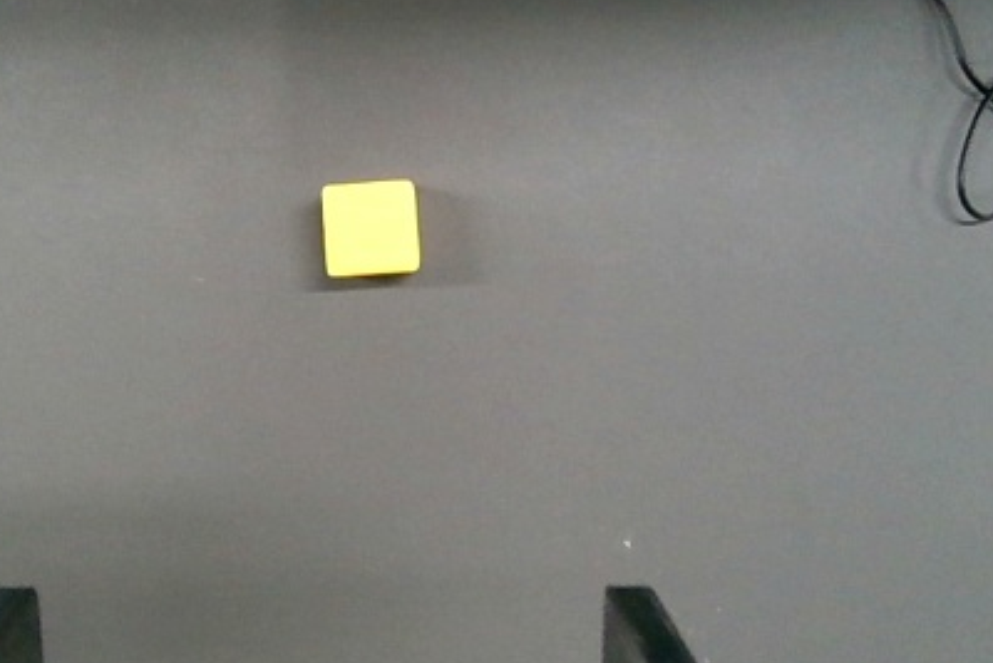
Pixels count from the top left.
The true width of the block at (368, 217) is 51 mm.
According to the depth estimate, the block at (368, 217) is 520 mm from the camera.
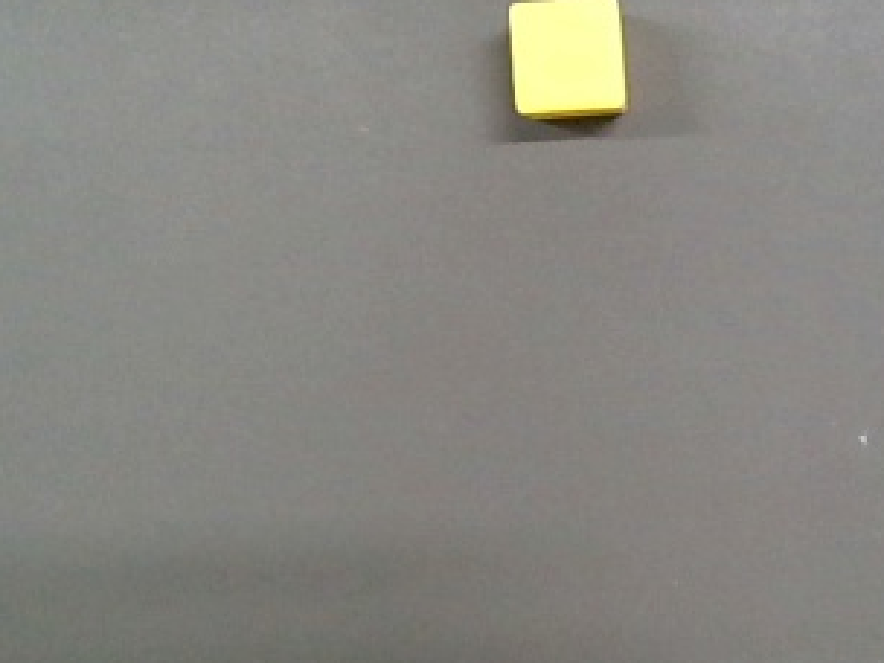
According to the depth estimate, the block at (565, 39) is 509 mm from the camera.
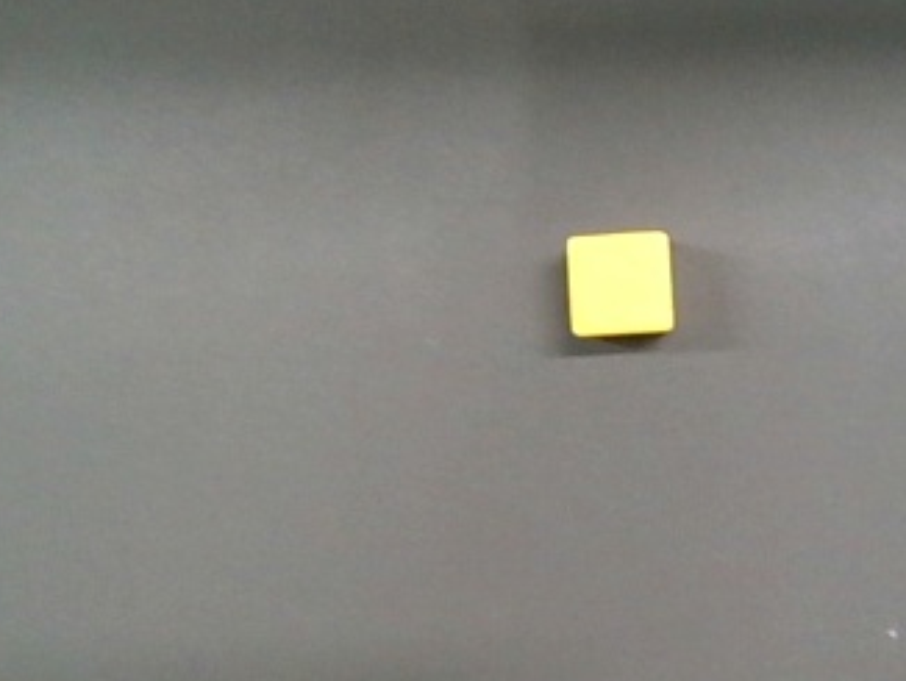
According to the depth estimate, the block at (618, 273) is 536 mm from the camera.
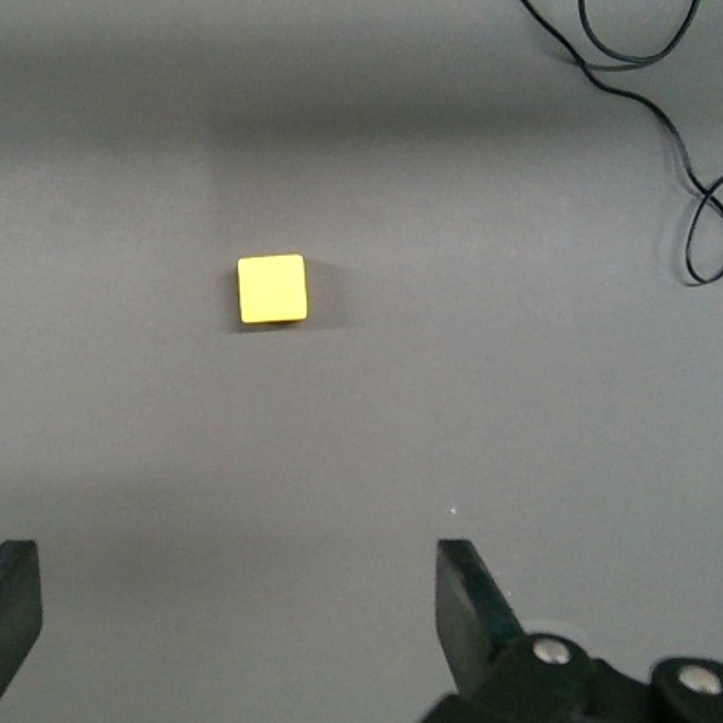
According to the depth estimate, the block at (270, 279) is 521 mm from the camera.
